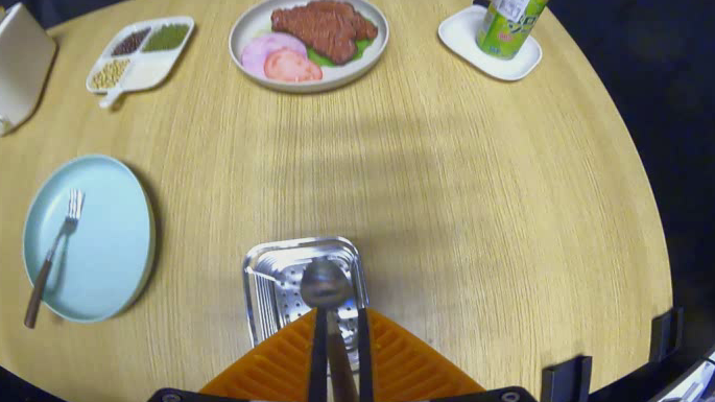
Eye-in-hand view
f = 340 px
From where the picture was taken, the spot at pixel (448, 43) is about 15.9 in away.
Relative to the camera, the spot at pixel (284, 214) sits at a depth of 12.9 in.
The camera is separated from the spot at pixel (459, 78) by 15.5 in.
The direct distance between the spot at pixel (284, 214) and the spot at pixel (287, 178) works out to 1.7 in.
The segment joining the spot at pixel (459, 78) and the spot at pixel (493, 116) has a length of 2.8 in.
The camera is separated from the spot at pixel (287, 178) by 13.4 in.
